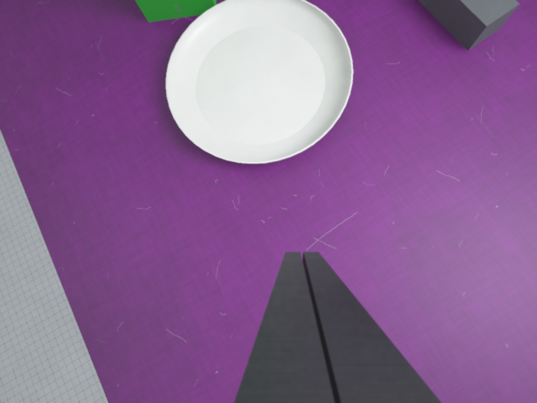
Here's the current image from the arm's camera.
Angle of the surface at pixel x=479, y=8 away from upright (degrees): 90°
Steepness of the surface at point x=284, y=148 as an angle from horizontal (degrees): 25°
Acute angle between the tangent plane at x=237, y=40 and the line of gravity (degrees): 90°
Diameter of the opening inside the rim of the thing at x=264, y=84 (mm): 138 millimetres
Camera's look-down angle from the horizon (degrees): 77°
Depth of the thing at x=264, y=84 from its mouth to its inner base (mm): 13 millimetres
